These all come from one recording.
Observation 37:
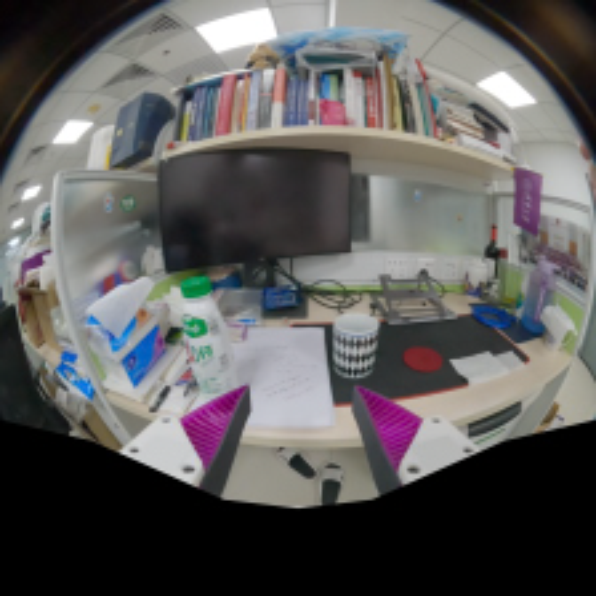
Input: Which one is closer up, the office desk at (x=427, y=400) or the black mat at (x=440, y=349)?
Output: the office desk
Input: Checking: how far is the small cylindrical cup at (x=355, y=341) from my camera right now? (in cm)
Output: approx. 36.5 cm
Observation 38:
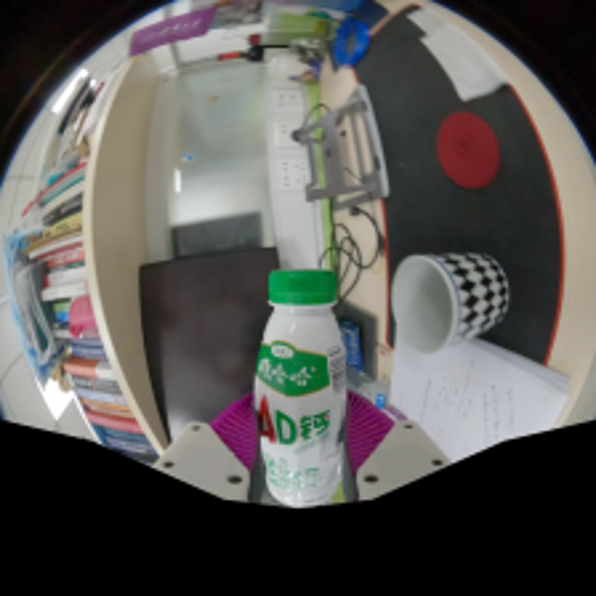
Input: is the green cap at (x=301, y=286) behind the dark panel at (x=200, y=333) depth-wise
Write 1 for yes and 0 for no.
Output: 0
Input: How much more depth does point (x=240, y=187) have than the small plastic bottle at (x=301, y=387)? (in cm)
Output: approx. 41.3 cm
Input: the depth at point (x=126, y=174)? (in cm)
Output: approx. 33.3 cm
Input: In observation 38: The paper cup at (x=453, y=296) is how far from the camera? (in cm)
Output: approx. 13.1 cm
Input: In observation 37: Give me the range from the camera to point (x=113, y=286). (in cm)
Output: approx. 38.8 cm
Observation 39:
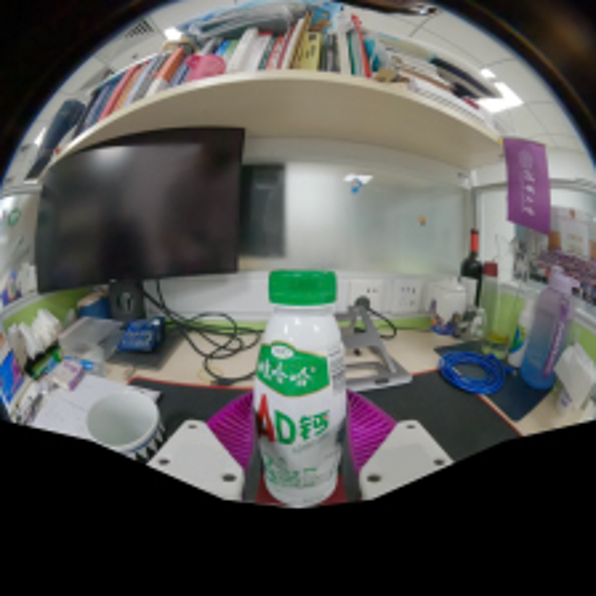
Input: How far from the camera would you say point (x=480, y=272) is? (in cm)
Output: approx. 47.5 cm
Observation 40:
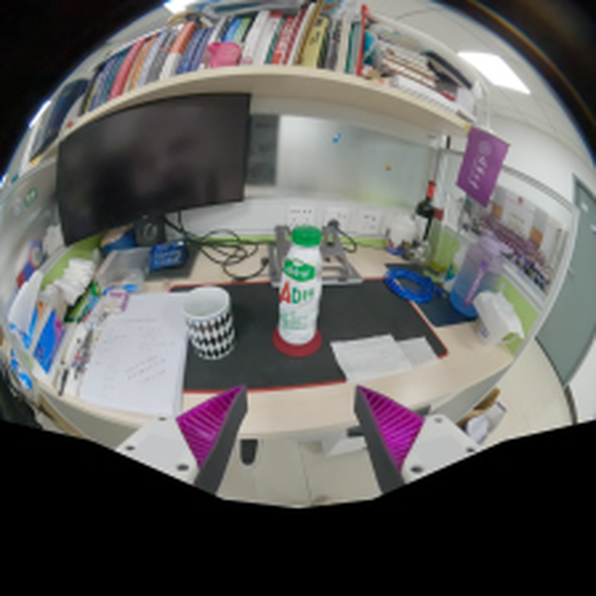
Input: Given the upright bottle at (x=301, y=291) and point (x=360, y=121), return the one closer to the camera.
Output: the upright bottle at (x=301, y=291)
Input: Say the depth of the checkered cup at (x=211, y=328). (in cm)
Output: approx. 32.5 cm
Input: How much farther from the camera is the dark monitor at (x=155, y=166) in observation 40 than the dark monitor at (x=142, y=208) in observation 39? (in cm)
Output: 5.9 cm
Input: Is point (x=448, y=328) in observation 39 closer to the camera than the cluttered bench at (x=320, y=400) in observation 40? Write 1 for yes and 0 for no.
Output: 0
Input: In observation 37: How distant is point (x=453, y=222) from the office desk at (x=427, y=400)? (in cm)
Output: approx. 71.4 cm
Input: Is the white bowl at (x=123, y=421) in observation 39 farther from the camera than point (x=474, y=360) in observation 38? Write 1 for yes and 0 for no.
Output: 0
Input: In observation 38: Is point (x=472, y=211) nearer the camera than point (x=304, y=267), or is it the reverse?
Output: point (x=472, y=211)
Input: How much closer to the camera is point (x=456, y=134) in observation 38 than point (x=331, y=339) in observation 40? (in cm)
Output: 27.3 cm
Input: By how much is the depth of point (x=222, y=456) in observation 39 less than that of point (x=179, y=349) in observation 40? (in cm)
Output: 28.4 cm
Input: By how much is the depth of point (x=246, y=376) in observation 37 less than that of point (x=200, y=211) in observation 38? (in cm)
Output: 11.2 cm
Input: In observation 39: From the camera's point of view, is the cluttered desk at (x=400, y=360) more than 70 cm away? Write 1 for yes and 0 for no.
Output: 0
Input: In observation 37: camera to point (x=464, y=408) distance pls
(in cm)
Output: approx. 26.9 cm
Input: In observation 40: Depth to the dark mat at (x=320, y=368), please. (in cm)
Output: approx. 36.9 cm
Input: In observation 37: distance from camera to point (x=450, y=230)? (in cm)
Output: approx. 72.1 cm
